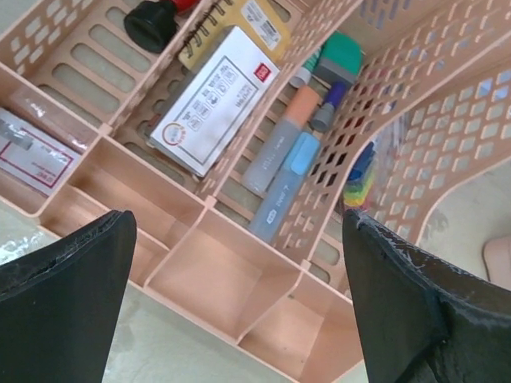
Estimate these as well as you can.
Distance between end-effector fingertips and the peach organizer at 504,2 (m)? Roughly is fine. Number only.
0.24
